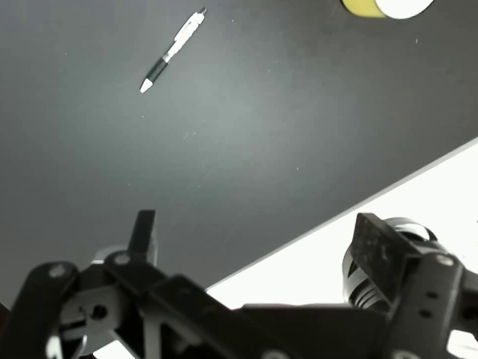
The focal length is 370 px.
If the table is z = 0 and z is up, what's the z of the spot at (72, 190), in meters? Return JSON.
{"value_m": 0.000}
